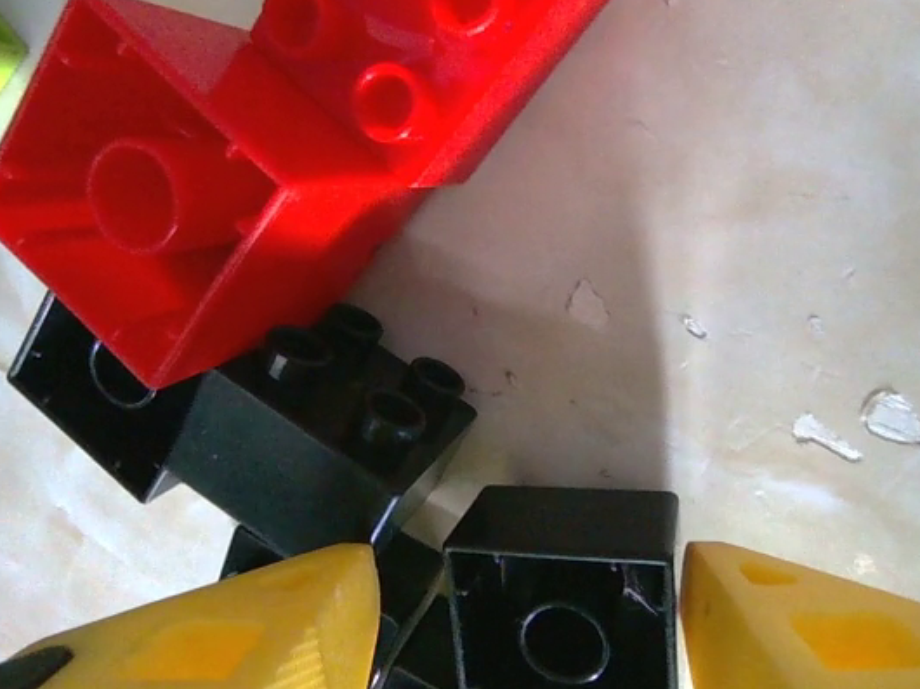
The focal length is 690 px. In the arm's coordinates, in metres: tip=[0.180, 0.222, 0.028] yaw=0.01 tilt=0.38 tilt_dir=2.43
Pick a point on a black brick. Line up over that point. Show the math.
Black brick: at (561, 632)
Spot straight below the gripper: (538, 561)
Gap right in the image ≈ 0.003 m
Gap up in the image ≈ -0.011 m
Image right, in the arm's axes = (cos(yaw), sin(yaw)) = (cos(0.01), sin(0.01)) = (1.000, 0.010)
Image up, in the arm's axes = (-sin(yaw), cos(yaw)) = (-0.010, 1.000)
Move = gap right × image right + gap up × image up = 0.003 × (1.000, 0.010) + (-0.011) × (-0.010, 1.000) = (0.003, -0.011) m
Goal = tip + move = (0.180, 0.222) + (0.003, -0.011) = (0.183, 0.211) m
Length of the move = √(0.003² + (-0.011)²) = 0.011 m
Lined up to begin with (within 0.02 m)? 0.011 < 0.02, so yes
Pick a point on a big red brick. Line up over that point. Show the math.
Big red brick: at (318, 85)
Spot straight below the gripper: (538, 561)
Gap right in the image ≈ -0.029 m
Gap up in the image ≈ 0.065 m
Image right, in the arm's axes = (cos(yaw), sin(yaw)) = (cos(0.01), sin(0.01)) = (1.000, 0.010)
Image up, in the arm's axes = (-sin(yaw), cos(yaw)) = (-0.010, 1.000)
Move = gap right × image right + gap up × image up = -0.029 × (1.000, 0.010) + 0.065 × (-0.010, 1.000) = (-0.030, 0.065) m
Goal = tip + move = (0.180, 0.222) + (-0.030, 0.065) = (0.150, 0.287) m
Length of the move = √((-0.030)² + 0.065²) = 0.072 m
Lined up to begin with (within 0.02 m)? 0.072 ≥ 0.02, so no
